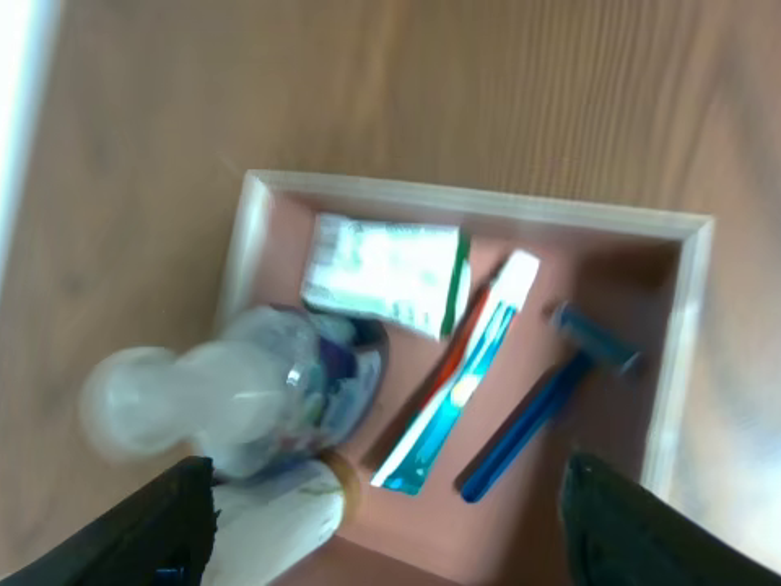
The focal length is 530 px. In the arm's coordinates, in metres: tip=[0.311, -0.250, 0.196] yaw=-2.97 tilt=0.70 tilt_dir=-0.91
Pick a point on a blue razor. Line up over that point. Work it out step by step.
Blue razor: at (544, 414)
Where the gripper would land: (515, 409)
Gap right in the picture ≈ 0.015 m
Gap up in the picture ≈ -0.002 m
Picture right, in the arm's axes = (cos(yaw), sin(yaw)) = (cos(-2.97), sin(-2.97)) = (-0.985, -0.171)
Picture up, in the arm's axes = (-sin(yaw), cos(yaw)) = (0.171, -0.985)
Move = gap right * picture right + gap up * picture up = 0.015 * (-0.985, -0.171) + (-0.002) * (0.171, -0.985) = (-0.015, -0.001) m
New position = tip + move = (0.311, -0.250) + (-0.015, -0.001) = (0.296, -0.251) m
Length of the move = sqrt((-0.015)^2 + (-0.001)^2) = 0.015 m
Lined up to begin with (within 0.02 m)? 0.015 < 0.02, so yes
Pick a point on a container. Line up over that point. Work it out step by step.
Container: at (685, 352)
Where the gripper would land: (515, 409)
Gap right in the picture ≈ 0.070 m
Gap up in the picture ≈ 0.027 m
Picture right, in the arm's axes = (cos(yaw), sin(yaw)) = (cos(-2.97), sin(-2.97)) = (-0.985, -0.171)
Picture up, in the arm's axes = (-sin(yaw), cos(yaw)) = (0.171, -0.985)
Move = gap right * picture right + gap up * picture up = 0.070 * (-0.985, -0.171) + 0.027 * (0.171, -0.985) = (-0.064, -0.039) m
New position = tip + move = (0.311, -0.250) + (-0.064, -0.039) = (0.247, -0.289) m
Length of the move = sqrt((-0.064)^2 + (-0.039)^2) = 0.075 m
Lined up to begin with (within 0.02 m)? 0.075 >= 0.02, so no
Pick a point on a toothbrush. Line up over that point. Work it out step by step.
Toothbrush: at (458, 396)
Where the gripper would land: (515, 409)
Gap right in the picture ≈ -0.029 m
Gap up in the picture ≈ 0.007 m
Picture right, in the arm's axes = (cos(yaw), sin(yaw)) = (cos(-2.97), sin(-2.97)) = (-0.985, -0.171)
Picture up, in the arm's axes = (-sin(yaw), cos(yaw)) = (0.171, -0.985)
Move = gap right * picture right + gap up * picture up = -0.029 * (-0.985, -0.171) + 0.007 * (0.171, -0.985) = (0.030, -0.002) m
New position = tip + move = (0.311, -0.250) + (0.030, -0.002) = (0.341, -0.252) m
Length of the move = sqrt(0.030^2 + (-0.002)^2) = 0.030 m
Lined up to begin with (within 0.02 m)? 0.030 >= 0.02, so no
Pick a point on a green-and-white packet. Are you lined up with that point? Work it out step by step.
Green-and-white packet: at (386, 272)
Where the gripper would land: (515, 409)
Gap right in the picture ≈ -0.064 m
Gap up in the picture ≈ 0.074 m
Picture right, in the arm's axes = (cos(yaw), sin(yaw)) = (cos(-2.97), sin(-2.97)) = (-0.985, -0.171)
Picture up, in the arm's axes = (-sin(yaw), cos(yaw)) = (0.171, -0.985)
Move = gap right * picture right + gap up * picture up = -0.064 * (-0.985, -0.171) + 0.074 * (0.171, -0.985) = (0.076, -0.062) m
New position = tip + move = (0.311, -0.250) + (0.076, -0.062) = (0.387, -0.312) m
Length of the move = sqrt(0.076^2 + (-0.062)^2) = 0.098 m
Lined up (within 0.02 m)? 0.098 >= 0.02, so no
